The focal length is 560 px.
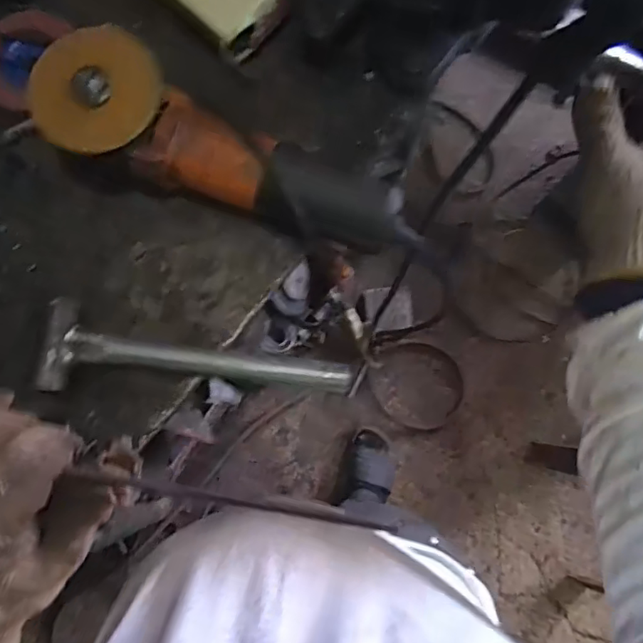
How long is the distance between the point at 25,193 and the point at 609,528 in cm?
51.4

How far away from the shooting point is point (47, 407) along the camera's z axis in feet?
1.417

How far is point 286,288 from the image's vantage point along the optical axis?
125.0 centimetres

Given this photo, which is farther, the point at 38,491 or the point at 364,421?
the point at 364,421

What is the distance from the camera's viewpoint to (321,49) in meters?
0.464

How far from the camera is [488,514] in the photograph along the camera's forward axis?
1.276 metres

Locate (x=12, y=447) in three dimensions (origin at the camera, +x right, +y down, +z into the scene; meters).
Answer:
(-0.140, 0.057, 0.250)

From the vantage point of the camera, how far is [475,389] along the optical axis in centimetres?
135.8

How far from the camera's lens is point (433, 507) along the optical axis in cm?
127.6

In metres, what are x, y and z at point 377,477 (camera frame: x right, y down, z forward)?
(0.124, 0.355, 1.287)

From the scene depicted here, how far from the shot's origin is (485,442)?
132.9 centimetres

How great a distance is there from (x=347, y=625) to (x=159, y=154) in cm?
34.2

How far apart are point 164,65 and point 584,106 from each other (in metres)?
0.360

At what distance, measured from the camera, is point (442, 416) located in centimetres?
134.5

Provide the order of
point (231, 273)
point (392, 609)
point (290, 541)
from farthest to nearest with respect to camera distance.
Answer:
point (231, 273) → point (290, 541) → point (392, 609)

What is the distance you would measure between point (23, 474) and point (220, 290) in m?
0.248

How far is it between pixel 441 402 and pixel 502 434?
0.156m

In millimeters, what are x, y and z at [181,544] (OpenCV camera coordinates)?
(-93, 148, 372)

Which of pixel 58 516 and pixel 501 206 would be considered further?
pixel 501 206

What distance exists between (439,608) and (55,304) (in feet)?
1.115

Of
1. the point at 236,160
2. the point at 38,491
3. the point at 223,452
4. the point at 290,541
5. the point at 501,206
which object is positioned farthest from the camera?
the point at 501,206

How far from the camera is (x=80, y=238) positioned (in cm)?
47.3

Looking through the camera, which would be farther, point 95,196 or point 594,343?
point 95,196
